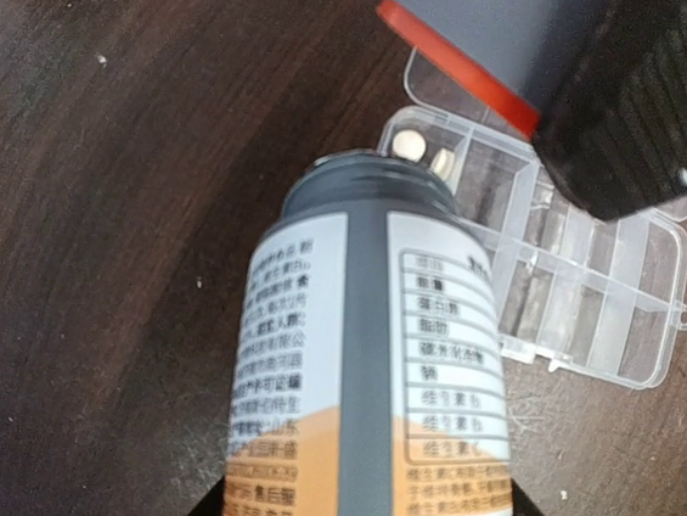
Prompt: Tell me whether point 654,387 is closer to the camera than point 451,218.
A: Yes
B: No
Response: B: No

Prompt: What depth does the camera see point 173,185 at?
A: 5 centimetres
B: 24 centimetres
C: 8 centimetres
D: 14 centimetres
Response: D: 14 centimetres

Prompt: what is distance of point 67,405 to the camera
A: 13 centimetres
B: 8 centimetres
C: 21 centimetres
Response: A: 13 centimetres

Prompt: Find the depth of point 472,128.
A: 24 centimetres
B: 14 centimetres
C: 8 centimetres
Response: B: 14 centimetres

